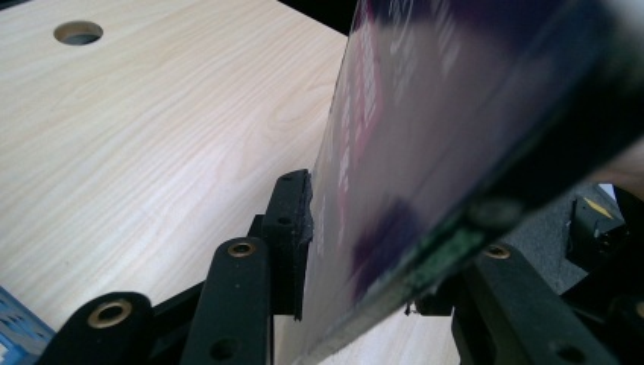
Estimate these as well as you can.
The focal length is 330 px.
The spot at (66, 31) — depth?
39.2 centimetres
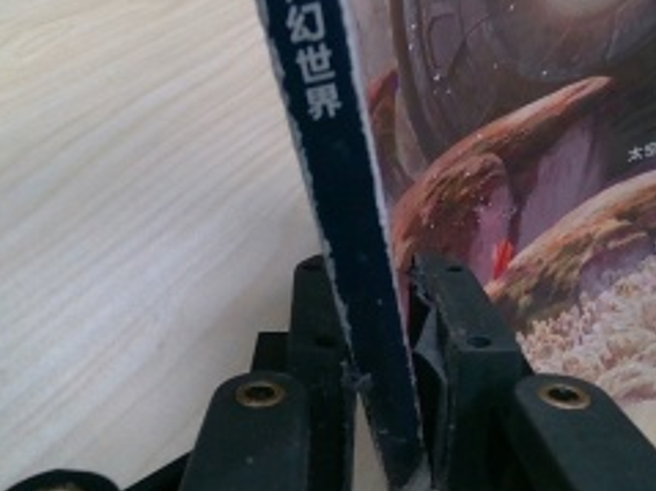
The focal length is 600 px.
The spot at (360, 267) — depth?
6.7 centimetres
